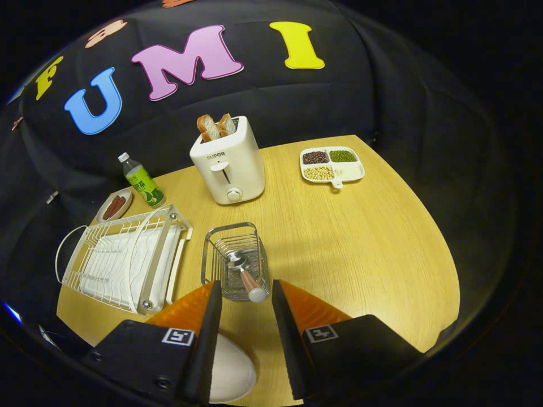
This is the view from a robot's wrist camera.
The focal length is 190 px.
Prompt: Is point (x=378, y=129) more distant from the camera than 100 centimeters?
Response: No.

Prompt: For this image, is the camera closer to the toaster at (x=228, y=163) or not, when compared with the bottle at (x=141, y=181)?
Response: Yes.

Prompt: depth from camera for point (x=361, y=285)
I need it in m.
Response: 0.221 meters.

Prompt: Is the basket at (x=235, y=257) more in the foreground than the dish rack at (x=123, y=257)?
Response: Yes.

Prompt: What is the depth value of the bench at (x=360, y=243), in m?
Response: 0.276 meters.

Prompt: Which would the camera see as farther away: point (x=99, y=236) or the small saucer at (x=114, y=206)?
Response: The small saucer at (x=114, y=206).

